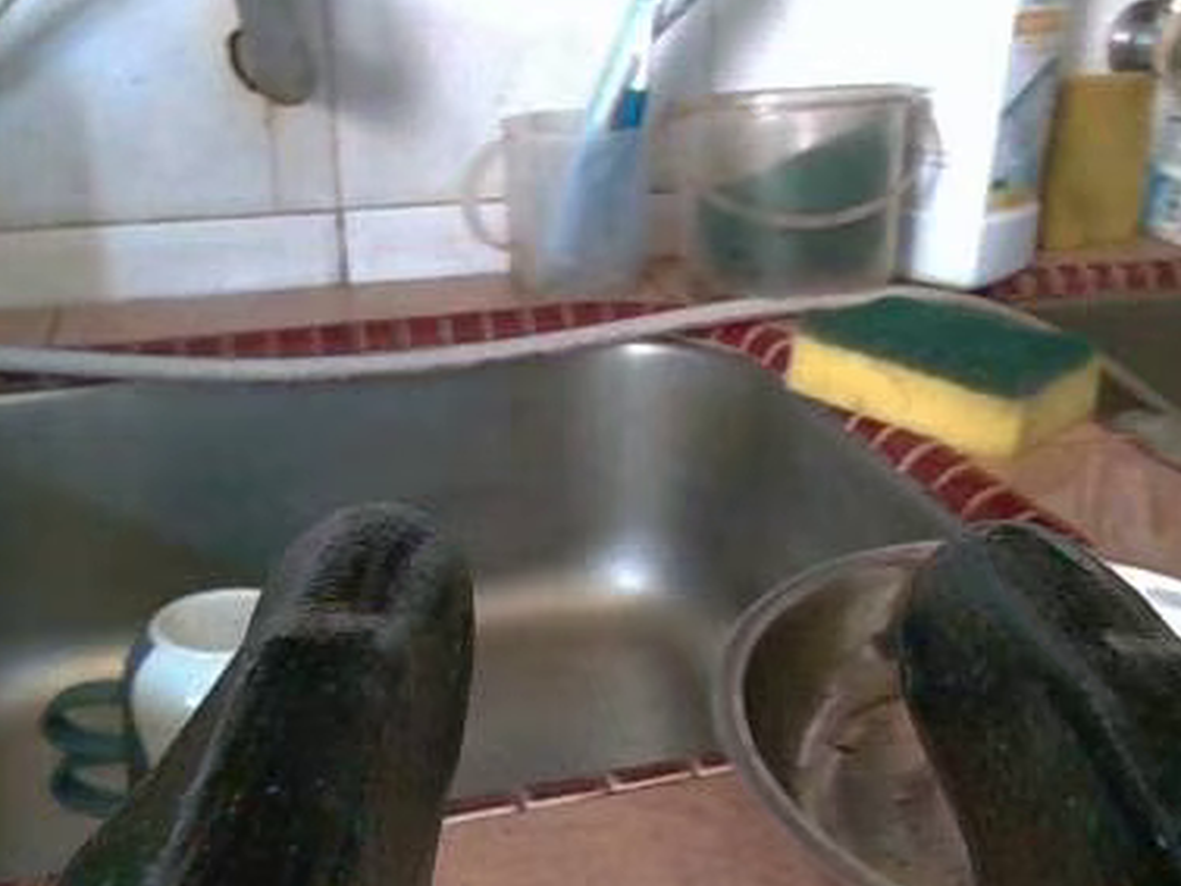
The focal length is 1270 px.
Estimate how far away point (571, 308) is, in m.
0.595
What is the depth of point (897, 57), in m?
0.610
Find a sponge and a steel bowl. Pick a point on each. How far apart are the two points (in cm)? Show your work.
Sponge: at (966, 377), depth: about 44.9 cm
Steel bowl: at (806, 699), depth: about 28.0 cm
Difference across the image: about 12.3 cm
Depth difference = 44.9 - 28.0 = 16.9 cm
Total distance = sqrt(difference across the image^2 + depth difference^2) = sqrt(12.3^2 + 16.9^2) = 20.9 cm
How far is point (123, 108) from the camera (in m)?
0.565
